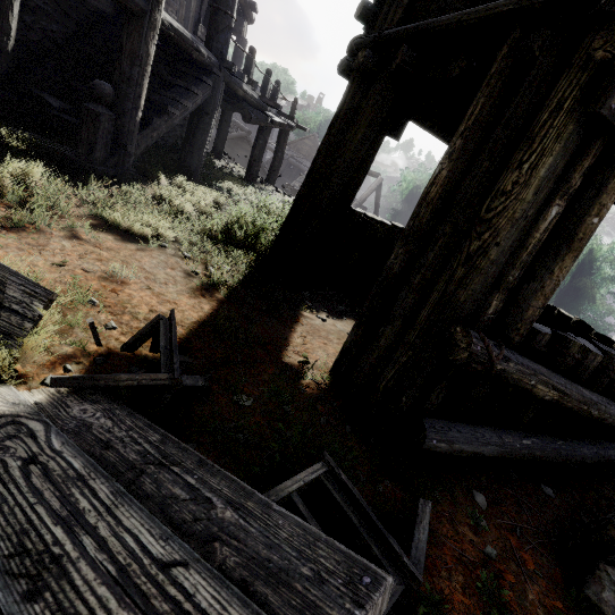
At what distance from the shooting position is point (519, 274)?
226cm

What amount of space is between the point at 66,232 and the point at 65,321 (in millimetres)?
1593

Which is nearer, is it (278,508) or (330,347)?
(278,508)

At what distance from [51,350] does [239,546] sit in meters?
1.51

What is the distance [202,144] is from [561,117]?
7.06 m

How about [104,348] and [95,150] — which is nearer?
[104,348]

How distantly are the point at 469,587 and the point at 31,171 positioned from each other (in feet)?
16.9

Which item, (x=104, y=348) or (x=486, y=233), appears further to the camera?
(x=104, y=348)

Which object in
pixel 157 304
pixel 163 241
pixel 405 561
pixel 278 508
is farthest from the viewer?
pixel 163 241

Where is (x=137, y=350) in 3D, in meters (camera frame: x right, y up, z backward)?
(-1.09, -0.27, -2.44)

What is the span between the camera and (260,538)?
3.67ft

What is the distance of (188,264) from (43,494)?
3081mm

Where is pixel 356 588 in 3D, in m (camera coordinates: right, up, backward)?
(0.14, -0.75, -0.99)

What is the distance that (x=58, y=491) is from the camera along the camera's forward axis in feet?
3.56

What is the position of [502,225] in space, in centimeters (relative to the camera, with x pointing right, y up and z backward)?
(117, 50, -209)

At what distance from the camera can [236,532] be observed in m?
1.13

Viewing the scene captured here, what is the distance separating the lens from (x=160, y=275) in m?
3.51

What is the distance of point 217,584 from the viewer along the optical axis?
858 mm

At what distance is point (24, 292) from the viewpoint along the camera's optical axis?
1914mm

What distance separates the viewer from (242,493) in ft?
4.33

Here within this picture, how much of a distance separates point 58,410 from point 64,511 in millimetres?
848

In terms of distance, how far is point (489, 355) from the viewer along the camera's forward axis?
84.2 inches

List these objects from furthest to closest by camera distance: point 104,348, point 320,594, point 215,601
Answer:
1. point 104,348
2. point 320,594
3. point 215,601
